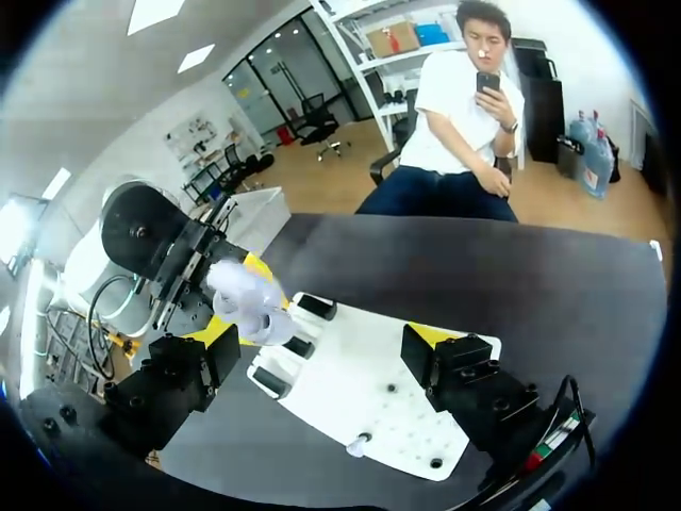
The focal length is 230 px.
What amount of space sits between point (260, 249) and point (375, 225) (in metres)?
0.261

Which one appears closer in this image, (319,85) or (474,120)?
(474,120)

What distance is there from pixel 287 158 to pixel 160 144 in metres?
2.664

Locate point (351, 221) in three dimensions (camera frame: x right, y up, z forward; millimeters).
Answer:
(46, 50, 431)

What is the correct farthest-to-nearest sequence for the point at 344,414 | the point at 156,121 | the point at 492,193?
1. the point at 156,121
2. the point at 492,193
3. the point at 344,414

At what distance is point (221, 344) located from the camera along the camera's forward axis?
0.284 feet

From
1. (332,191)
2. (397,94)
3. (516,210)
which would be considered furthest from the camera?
(332,191)

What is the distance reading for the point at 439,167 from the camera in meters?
0.742

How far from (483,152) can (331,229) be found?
0.710 metres

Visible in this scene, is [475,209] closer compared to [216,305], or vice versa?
[216,305]

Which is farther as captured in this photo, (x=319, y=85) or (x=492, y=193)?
(x=319, y=85)

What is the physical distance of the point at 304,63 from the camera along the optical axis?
9.868 ft

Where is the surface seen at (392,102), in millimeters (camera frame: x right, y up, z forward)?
(528, 1196, 1523)

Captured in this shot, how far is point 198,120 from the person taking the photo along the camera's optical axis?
3.647 m

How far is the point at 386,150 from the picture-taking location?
2303 mm

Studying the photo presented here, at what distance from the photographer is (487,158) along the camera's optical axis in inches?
25.98

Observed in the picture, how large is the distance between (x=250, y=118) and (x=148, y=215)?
567.1 cm

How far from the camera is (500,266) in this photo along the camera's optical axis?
226 mm

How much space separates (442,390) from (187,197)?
4.790 metres

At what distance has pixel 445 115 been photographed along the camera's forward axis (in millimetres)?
637

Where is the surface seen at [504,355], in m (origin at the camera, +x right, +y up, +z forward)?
(0.184, -0.111, 0.160)

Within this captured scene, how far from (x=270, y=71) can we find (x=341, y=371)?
495.9 centimetres

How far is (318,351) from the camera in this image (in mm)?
267
